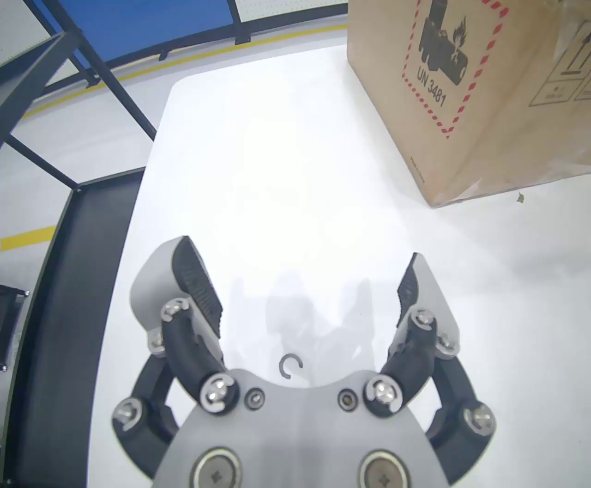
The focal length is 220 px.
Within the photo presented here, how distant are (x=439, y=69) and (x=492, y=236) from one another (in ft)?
0.489

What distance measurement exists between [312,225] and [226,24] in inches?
92.68

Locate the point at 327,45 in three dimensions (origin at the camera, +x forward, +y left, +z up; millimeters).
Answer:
(1541, -177, 1443)

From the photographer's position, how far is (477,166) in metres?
0.162

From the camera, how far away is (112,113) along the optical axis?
1.462 metres

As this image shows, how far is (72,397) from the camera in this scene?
0.385 metres

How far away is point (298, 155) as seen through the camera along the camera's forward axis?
26.9 cm

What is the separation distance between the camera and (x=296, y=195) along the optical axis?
24.3 cm

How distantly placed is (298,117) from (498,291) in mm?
297

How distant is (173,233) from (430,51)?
28.4 centimetres

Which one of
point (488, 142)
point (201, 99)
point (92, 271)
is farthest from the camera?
point (92, 271)

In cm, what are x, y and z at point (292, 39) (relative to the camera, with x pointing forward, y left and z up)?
(164.2, 7.7, 158.8)

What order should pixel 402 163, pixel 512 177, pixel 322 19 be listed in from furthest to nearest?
pixel 322 19 > pixel 402 163 > pixel 512 177

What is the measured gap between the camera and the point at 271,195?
247 mm

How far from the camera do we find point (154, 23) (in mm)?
1570

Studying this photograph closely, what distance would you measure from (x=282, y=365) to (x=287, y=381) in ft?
0.037

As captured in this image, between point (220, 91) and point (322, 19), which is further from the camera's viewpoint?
point (322, 19)

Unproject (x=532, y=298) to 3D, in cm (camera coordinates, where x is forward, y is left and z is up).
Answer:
(16.8, -19.0, -4.6)

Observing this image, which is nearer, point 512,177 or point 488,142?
point 488,142

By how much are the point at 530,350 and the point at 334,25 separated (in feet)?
7.794

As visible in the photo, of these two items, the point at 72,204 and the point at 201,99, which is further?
the point at 72,204

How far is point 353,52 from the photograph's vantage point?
0.306 meters

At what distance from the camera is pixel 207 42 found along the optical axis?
1773mm
